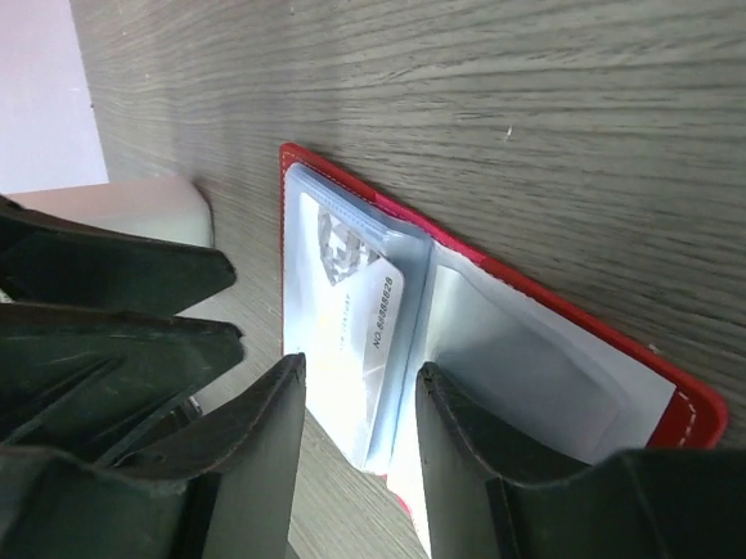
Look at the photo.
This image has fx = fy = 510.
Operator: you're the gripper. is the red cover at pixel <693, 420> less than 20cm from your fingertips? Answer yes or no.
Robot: yes
